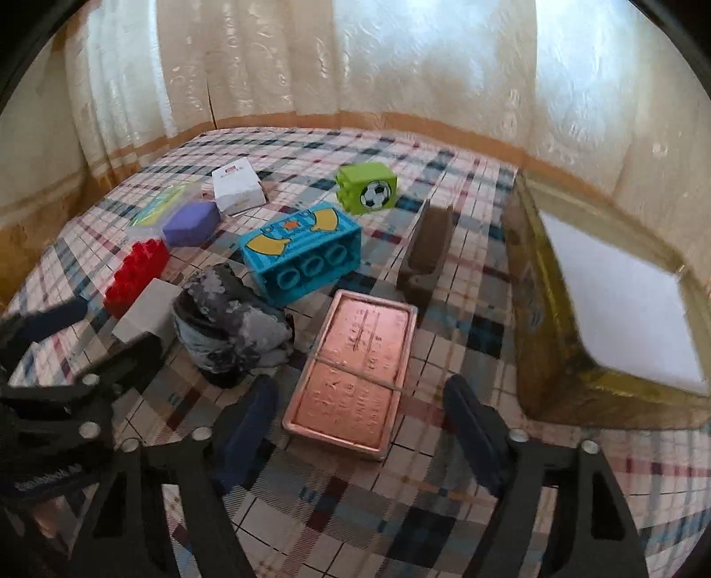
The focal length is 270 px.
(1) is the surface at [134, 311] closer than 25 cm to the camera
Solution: yes
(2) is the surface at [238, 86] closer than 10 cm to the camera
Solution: no
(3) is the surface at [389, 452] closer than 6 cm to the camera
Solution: no
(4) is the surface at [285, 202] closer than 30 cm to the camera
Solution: yes
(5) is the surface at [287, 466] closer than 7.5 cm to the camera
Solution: no
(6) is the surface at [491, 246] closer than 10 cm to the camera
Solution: no
